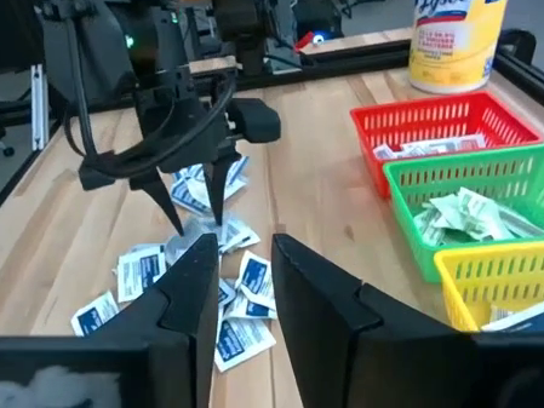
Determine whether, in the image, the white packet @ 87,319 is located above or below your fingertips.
Below.
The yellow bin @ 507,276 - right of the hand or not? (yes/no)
Yes.
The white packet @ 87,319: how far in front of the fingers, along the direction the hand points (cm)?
20.0 cm.
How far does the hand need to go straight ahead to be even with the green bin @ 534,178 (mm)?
248 mm.
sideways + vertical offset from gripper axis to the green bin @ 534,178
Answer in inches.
11.3 in right, 2.5 in down.
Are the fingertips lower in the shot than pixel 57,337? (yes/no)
No.
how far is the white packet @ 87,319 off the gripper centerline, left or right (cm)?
13.0 cm left.
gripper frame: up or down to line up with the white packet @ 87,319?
Down.
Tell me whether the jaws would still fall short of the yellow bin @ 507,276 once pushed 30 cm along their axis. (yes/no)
No.
